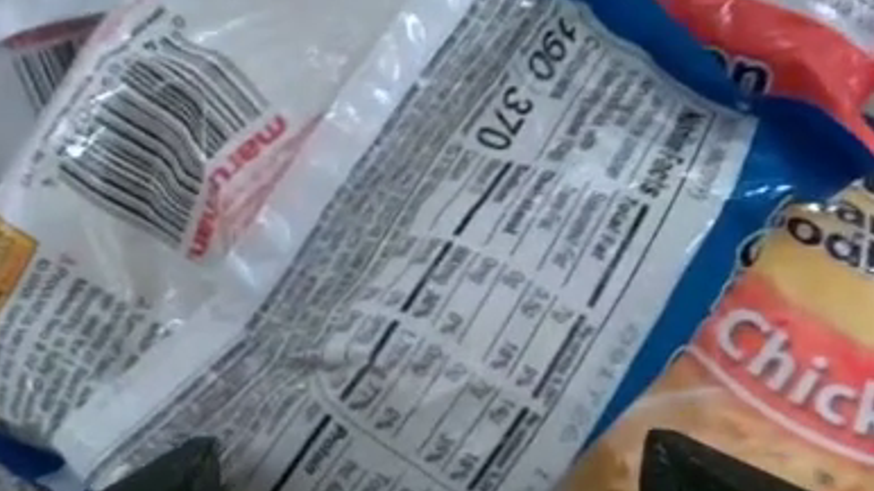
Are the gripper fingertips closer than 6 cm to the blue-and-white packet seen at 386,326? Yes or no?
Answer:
yes
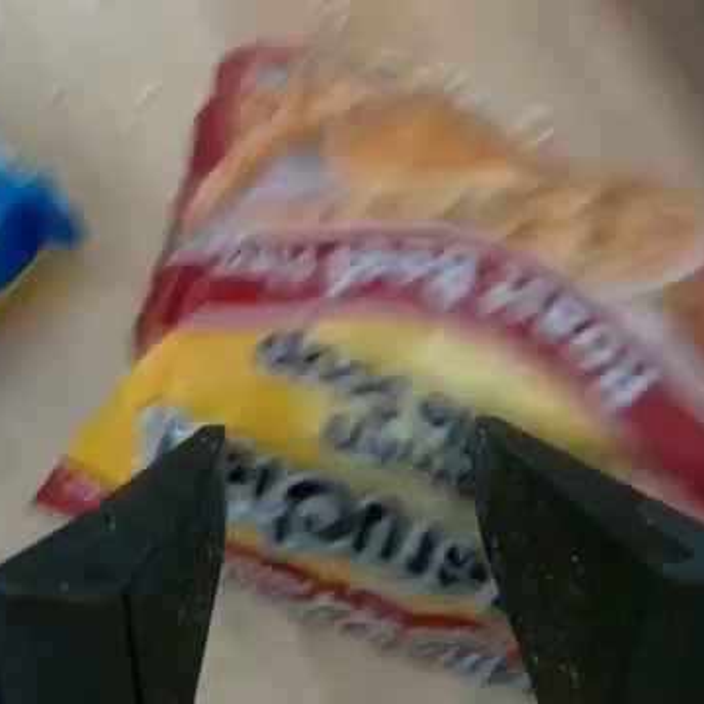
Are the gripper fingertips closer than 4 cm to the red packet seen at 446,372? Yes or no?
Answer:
yes
